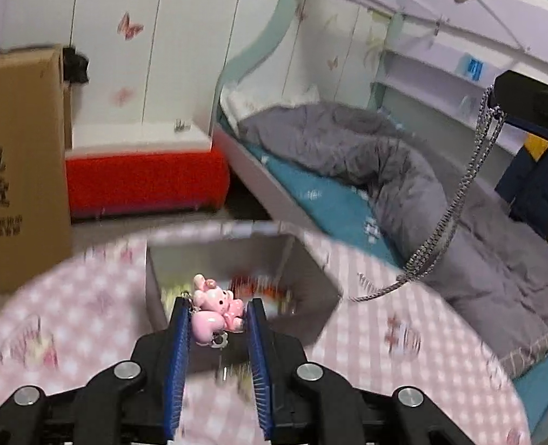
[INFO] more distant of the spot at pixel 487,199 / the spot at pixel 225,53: The spot at pixel 225,53
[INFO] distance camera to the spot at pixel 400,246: 3.2 ft
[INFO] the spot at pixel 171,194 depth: 4.9 ft
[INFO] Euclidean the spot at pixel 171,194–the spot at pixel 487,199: 4.6 ft
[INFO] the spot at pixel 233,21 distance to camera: 4.9 ft
